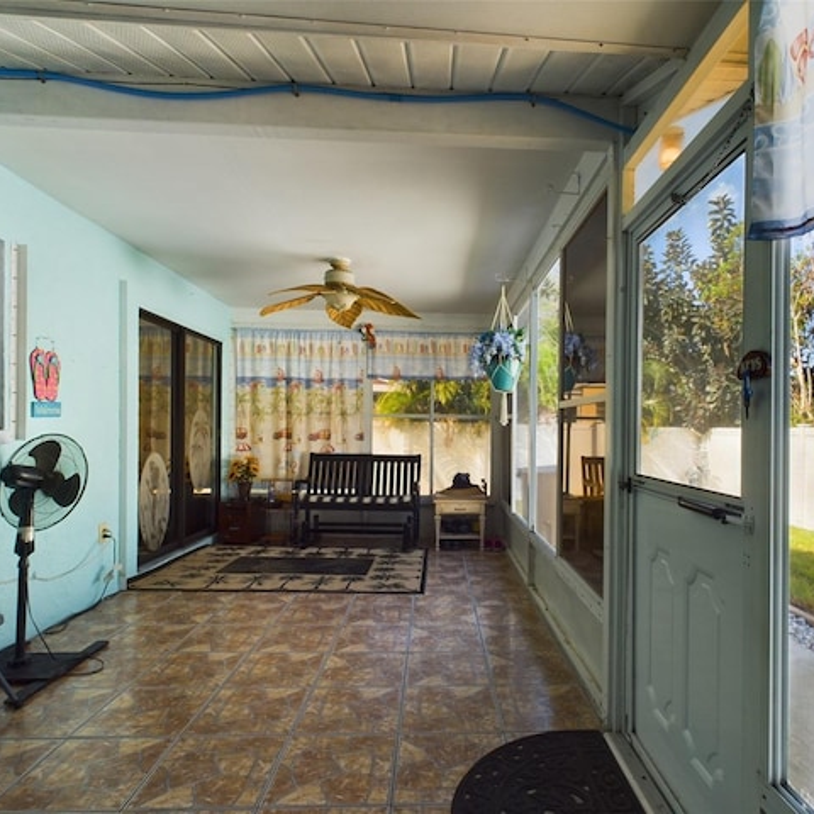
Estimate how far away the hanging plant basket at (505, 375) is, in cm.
349.8
